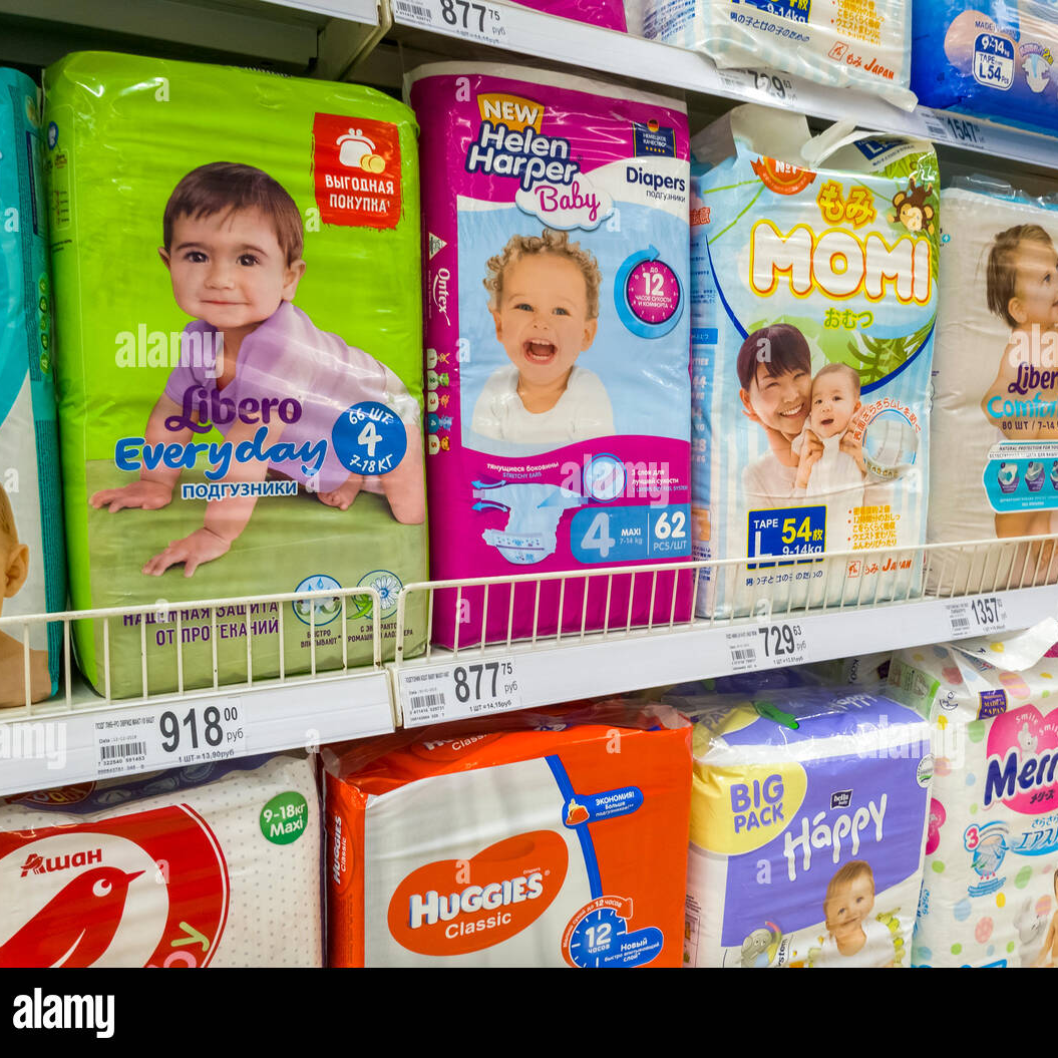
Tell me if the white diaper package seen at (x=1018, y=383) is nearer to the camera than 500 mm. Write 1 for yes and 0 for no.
0
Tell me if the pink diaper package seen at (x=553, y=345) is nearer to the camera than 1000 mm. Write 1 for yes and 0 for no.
1
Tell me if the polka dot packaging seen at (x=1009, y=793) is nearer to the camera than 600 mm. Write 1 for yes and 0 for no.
0
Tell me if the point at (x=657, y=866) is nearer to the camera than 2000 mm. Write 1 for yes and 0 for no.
1
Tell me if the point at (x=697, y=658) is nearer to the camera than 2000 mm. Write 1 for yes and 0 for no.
1
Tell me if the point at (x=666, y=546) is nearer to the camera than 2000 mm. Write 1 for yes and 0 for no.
1
